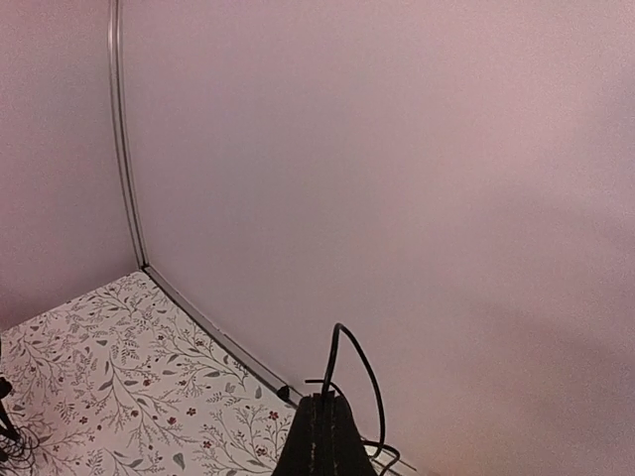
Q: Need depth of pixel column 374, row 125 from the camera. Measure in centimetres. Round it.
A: 31
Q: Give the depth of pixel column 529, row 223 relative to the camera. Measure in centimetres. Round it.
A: 25
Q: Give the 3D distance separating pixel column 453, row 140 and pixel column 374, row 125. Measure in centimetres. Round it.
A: 8
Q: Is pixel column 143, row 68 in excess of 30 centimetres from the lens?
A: Yes.
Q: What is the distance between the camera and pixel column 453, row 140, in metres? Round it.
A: 0.27
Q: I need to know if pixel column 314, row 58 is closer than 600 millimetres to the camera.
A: Yes.
